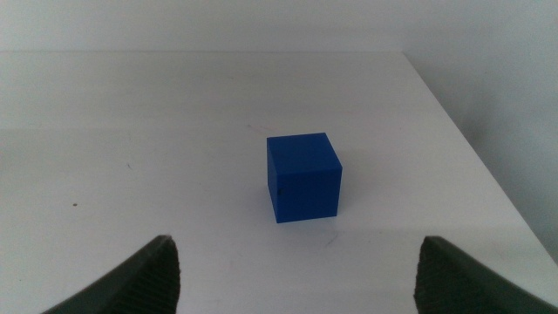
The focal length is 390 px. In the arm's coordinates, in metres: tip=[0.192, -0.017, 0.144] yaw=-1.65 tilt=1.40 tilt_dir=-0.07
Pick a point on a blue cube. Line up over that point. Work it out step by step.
Blue cube: at (305, 168)
Spot straight below the gripper: below the picture
Error right in the picture: about 0.012 m
Error up in the picture: about 0.159 m
Picture right, in the arm's axes = (cos(yaw), sin(yaw)) = (cos(-1.65), sin(-1.65)) = (-0.079, -0.997)
Picture up, in the arm's axes = (-sin(yaw), cos(yaw)) = (0.997, -0.079)
Move = error right * picture right + error up * picture up = 0.012 * (-0.079, -0.997) + 0.159 * (0.997, -0.079) = (0.158, -0.025) m
Target = tip + move = (0.192, -0.017) + (0.158, -0.025) = (0.350, -0.042) m
Length of the move = sqrt(0.158^2 + (-0.025)^2) = 0.160 m
Lined up already (within 0.02 m)? 0.160 >= 0.02, so no
